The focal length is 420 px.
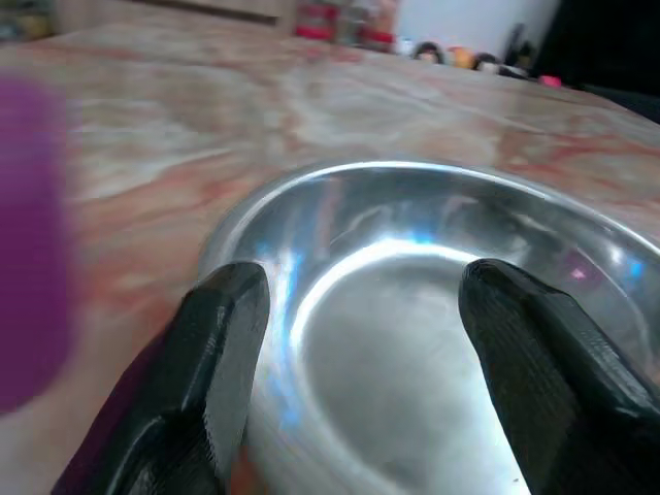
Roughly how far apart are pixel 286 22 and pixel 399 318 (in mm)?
1187

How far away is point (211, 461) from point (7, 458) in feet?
0.27

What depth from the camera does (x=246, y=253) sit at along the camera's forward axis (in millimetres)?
155

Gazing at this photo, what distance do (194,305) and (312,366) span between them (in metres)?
0.08

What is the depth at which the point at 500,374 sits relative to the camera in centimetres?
8.3

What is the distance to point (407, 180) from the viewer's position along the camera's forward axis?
0.665 ft

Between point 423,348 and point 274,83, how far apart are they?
0.39 meters

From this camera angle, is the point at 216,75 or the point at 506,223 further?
the point at 216,75

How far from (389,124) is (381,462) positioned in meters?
0.33

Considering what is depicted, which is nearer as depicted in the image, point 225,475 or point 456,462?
point 225,475

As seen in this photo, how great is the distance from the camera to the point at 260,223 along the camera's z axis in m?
0.16

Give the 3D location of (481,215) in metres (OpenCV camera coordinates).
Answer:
(0.074, -0.016, 0.209)

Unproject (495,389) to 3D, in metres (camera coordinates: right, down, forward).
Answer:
(0.034, 0.029, 0.086)

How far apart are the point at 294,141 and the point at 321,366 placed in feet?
0.70

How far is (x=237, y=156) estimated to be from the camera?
0.28 meters

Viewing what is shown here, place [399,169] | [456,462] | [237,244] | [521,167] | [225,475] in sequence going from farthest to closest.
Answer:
[521,167] > [399,169] > [237,244] > [456,462] > [225,475]

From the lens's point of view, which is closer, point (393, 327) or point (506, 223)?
point (393, 327)

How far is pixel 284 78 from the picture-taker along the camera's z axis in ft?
1.59

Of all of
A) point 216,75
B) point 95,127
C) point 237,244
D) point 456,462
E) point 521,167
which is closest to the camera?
point 456,462

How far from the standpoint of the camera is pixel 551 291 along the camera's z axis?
0.252 feet

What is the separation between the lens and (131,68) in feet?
1.40

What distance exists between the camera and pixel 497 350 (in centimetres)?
8.4

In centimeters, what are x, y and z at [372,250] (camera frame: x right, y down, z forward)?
(1.9, 0.1, 19.8)
